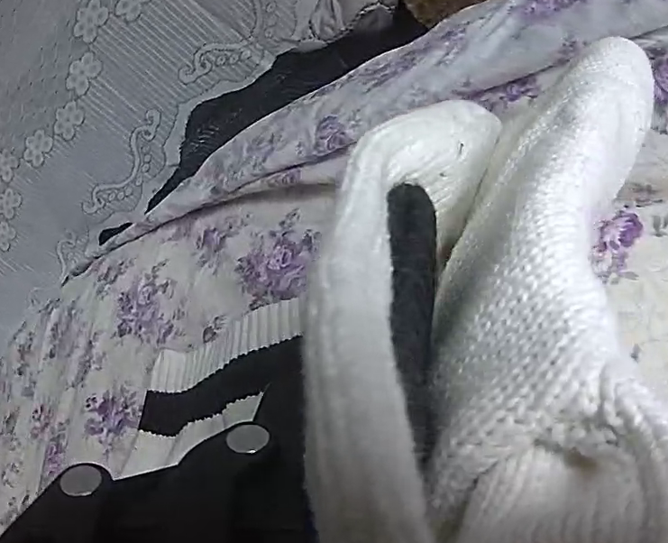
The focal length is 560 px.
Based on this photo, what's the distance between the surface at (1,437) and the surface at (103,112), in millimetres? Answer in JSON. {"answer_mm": 405}
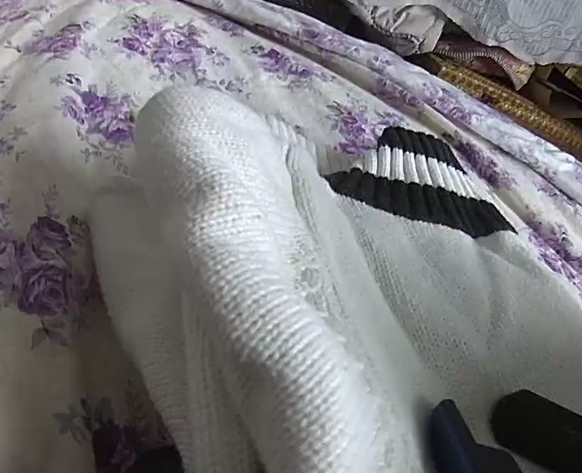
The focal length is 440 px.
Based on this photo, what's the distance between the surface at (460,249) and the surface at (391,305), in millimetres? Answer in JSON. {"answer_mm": 47}
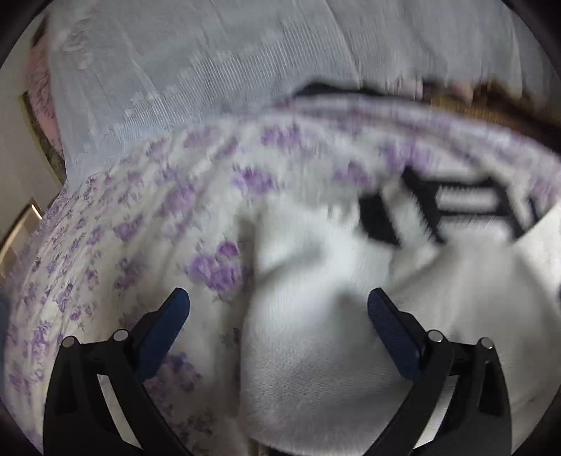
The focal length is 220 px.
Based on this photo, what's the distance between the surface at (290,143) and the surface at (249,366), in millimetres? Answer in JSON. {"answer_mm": 244}
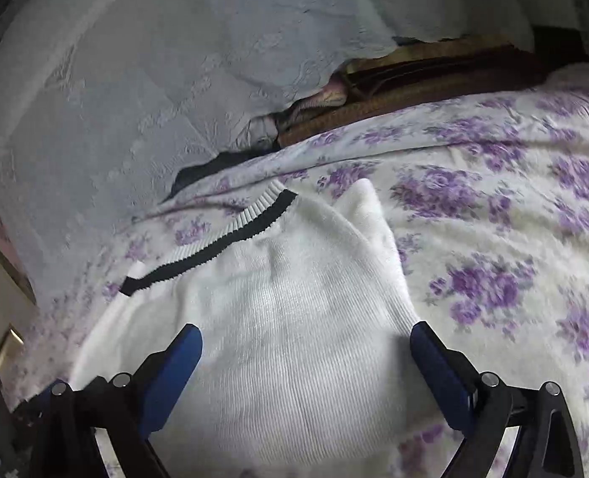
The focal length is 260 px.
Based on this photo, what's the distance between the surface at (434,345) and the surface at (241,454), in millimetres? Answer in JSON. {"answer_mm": 104}
